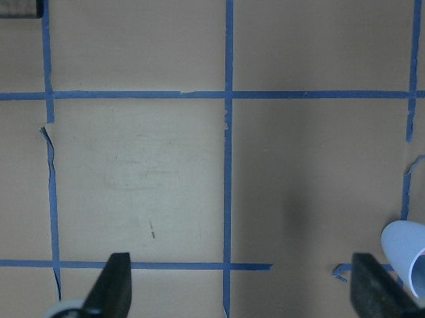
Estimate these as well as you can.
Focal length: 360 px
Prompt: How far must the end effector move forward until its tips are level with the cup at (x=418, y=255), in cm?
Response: Approximately 21.9 cm.

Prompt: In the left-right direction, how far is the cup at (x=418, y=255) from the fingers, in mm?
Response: 209 mm right.

